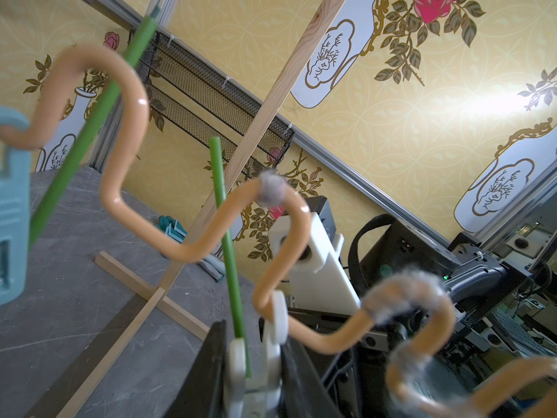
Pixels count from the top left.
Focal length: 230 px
claw tip to the white clothespin at (239, 365) distance (metres):
0.022
